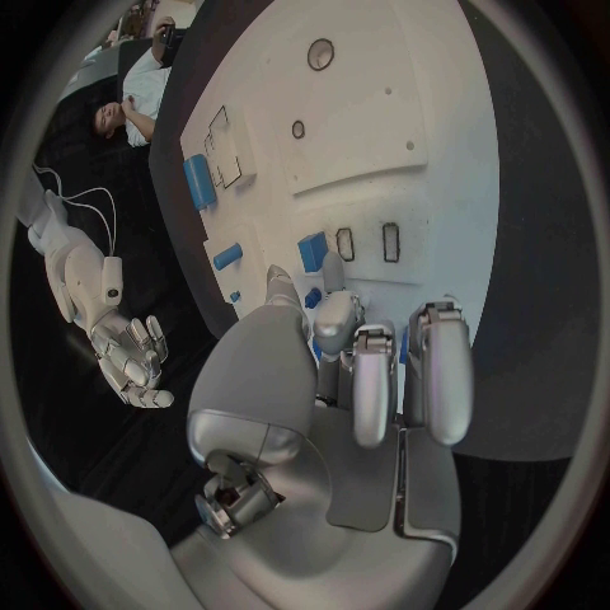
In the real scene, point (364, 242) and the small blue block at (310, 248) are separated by 4.4 cm, point to point.
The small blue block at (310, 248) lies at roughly 13.4 cm from the camera.
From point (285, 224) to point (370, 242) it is 8.8 cm.
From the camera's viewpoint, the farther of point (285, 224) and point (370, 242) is point (285, 224).
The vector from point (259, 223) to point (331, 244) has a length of 9.3 cm.
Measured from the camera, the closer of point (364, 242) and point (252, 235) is point (364, 242).
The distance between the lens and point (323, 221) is 14.6 cm.
